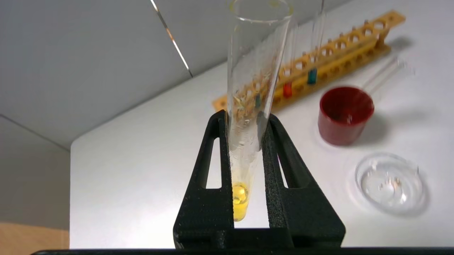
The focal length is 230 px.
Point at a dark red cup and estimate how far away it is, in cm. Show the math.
Position in the image: (345, 112)
Edge pixels: (343, 145), (348, 86)
Size in the image = √((348 − 343)² + (145 − 86)²) = 59 px
True size ≈ 10.7 cm
Distance from the camera = focal length × true size / size in the image = 230 × 10.7 / 59 = 41.7 cm
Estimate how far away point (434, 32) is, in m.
0.51
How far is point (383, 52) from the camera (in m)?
0.50
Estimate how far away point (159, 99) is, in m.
0.63
